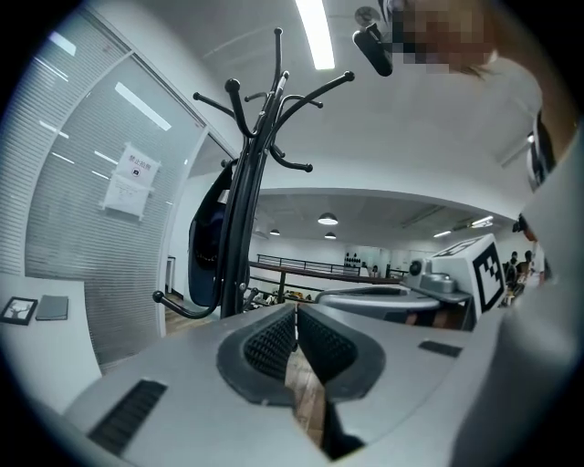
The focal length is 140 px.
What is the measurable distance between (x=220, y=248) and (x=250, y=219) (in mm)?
70

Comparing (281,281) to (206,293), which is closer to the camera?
(206,293)

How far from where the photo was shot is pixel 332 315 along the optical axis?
0.081 metres

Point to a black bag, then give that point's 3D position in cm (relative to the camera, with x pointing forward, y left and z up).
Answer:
(205, 246), at (22.8, 16.0, -2.5)

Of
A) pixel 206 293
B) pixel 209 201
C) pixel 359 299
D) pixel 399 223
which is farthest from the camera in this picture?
pixel 399 223

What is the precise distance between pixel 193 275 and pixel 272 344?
185mm

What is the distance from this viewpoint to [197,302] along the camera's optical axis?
182mm

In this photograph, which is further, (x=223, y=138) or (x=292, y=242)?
(x=292, y=242)

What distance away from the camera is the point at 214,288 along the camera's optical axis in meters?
0.199

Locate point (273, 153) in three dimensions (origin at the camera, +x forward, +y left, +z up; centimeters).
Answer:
(26.3, 4.0, 16.7)

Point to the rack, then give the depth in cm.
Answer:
[251, 182], 22.8 cm

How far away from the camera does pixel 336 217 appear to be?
354.2cm

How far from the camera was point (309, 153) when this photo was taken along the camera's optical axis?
6.333 feet

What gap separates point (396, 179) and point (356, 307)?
214.4 centimetres

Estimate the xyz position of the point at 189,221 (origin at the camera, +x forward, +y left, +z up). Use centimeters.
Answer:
(211.1, 183.9, 21.4)

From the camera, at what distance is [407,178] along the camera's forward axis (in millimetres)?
1499

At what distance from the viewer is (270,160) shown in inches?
82.84

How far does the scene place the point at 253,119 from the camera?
5.861 feet

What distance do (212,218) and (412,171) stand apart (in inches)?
94.27
